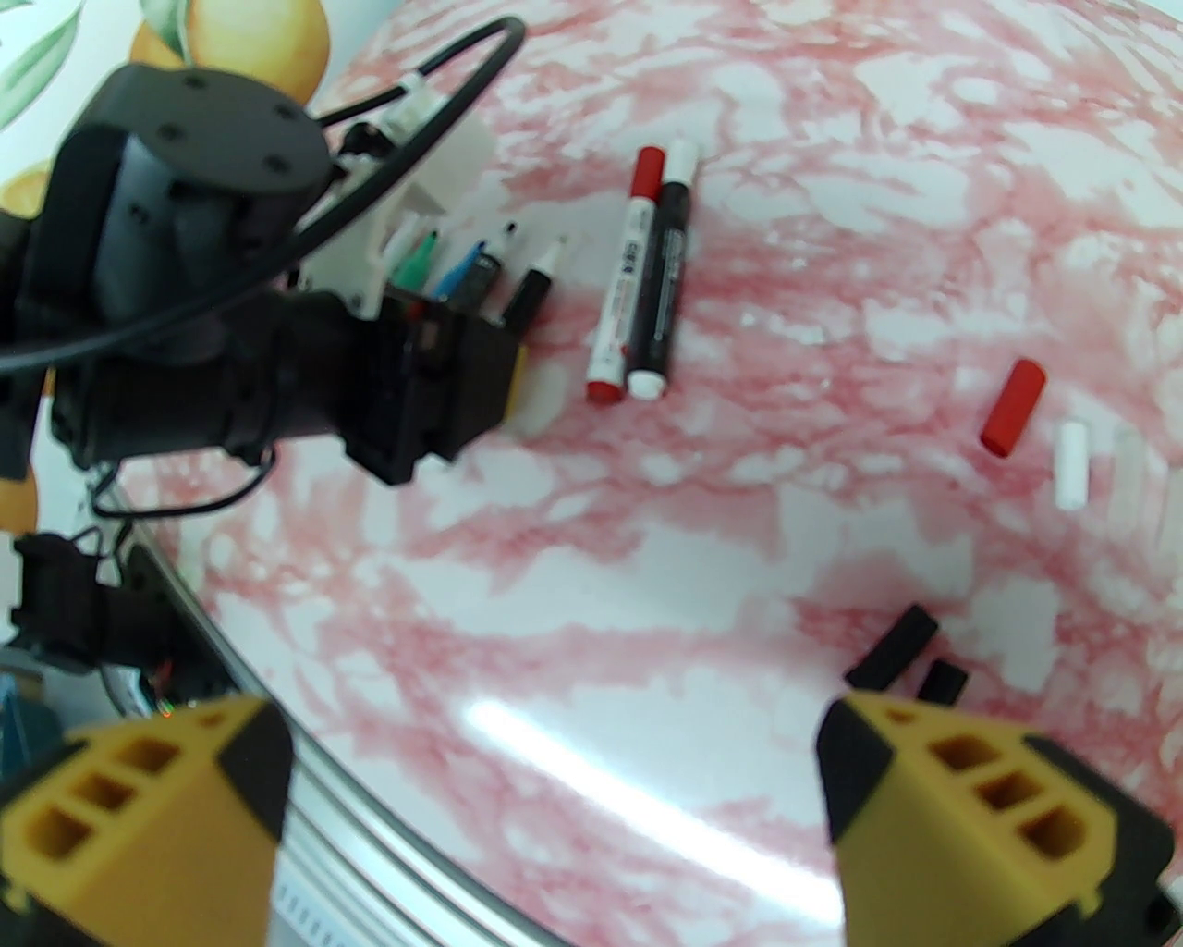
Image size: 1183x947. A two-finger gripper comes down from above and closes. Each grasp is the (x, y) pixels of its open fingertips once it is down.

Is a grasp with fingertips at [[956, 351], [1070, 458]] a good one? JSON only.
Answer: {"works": false, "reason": "blocked"}

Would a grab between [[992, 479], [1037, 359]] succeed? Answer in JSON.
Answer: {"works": true}

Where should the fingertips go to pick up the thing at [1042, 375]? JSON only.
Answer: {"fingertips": [[986, 479], [1034, 354]]}

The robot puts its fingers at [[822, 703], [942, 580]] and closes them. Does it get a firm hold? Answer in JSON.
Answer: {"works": true}

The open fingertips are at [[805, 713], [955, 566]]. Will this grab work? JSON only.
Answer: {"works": true}

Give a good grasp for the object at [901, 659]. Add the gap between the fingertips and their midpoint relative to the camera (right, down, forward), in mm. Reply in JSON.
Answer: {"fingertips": [[800, 720], [967, 568]], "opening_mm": 83, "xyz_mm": [119, 72, 187]}

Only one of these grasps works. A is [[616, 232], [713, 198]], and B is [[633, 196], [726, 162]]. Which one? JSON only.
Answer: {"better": "A", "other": "off_balance"}

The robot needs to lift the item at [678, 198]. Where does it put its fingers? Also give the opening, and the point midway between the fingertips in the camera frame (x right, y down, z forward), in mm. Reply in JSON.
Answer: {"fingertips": [[609, 260], [707, 255]], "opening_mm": 50, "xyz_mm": [49, -90, 284]}

